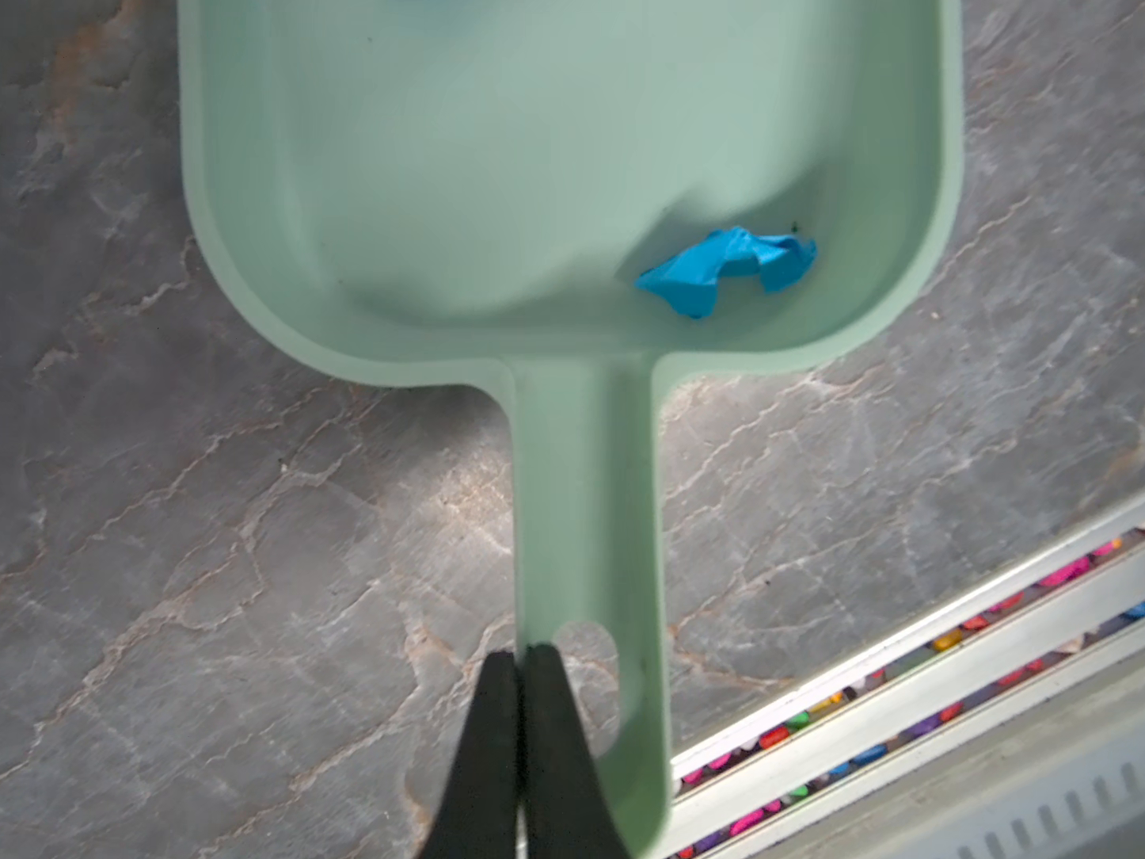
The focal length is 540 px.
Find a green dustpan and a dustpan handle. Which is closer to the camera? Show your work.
Green dustpan: at (454, 156), depth ~ 12.6 cm
Dustpan handle: at (581, 407), depth ~ 9.9 cm
Compare the depths: 9.9 < 12.6
Closer: dustpan handle
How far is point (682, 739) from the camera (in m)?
0.184
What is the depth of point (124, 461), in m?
0.145
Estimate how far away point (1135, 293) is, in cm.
15.0
